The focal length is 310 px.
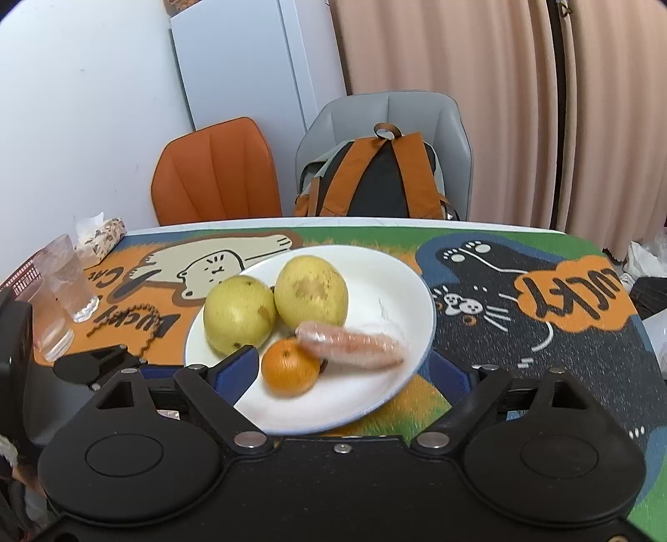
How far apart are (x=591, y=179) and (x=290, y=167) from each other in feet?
4.524

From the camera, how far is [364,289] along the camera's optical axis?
29.0 cm

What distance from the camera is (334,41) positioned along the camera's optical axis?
1097mm

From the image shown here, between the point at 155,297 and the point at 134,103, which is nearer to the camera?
the point at 155,297

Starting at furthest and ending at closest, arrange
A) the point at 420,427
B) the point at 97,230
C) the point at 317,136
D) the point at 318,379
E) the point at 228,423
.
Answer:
the point at 317,136 > the point at 97,230 > the point at 318,379 > the point at 420,427 > the point at 228,423

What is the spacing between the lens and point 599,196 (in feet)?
3.636

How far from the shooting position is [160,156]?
959 mm

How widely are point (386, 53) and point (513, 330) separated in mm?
1360

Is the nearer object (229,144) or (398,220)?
(398,220)

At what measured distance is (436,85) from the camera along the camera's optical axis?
3.733ft

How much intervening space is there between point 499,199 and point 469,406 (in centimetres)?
151.7

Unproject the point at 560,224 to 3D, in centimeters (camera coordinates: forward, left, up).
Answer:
(126.9, -109.8, 25.1)

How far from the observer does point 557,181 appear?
3.900 feet

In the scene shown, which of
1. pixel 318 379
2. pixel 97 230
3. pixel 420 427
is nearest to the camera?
pixel 420 427

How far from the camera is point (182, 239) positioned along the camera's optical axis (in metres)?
0.520

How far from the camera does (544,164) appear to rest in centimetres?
115.1

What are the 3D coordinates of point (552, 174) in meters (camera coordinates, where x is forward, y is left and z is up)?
(1.145, -0.975, 0.463)

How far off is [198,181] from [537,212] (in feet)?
4.984

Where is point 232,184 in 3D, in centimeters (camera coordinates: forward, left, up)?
(102.5, 39.1, 32.2)

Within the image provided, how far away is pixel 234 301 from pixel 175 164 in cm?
99.6

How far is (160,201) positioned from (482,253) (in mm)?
1055

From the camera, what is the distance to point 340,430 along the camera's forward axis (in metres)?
0.196
